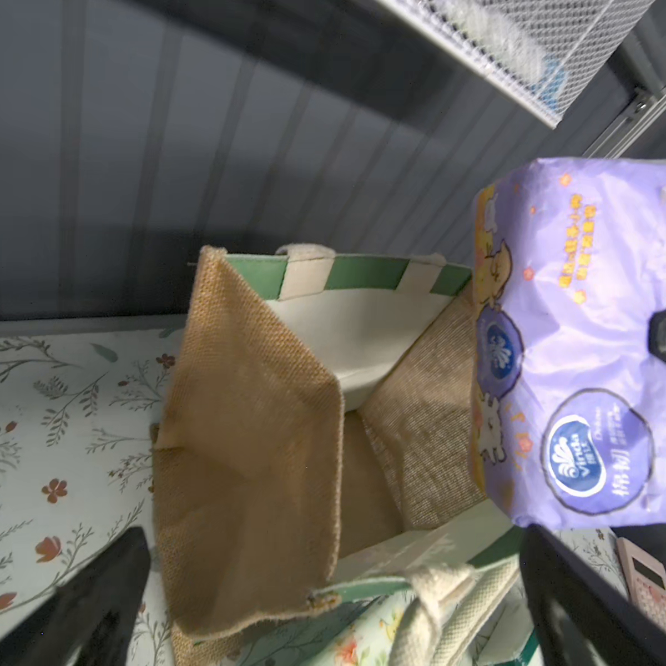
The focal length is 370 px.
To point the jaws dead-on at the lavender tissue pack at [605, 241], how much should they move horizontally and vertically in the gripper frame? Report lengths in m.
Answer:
0.101 to the right and 0.054 up
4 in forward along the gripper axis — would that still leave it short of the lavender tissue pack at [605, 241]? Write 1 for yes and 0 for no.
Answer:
0
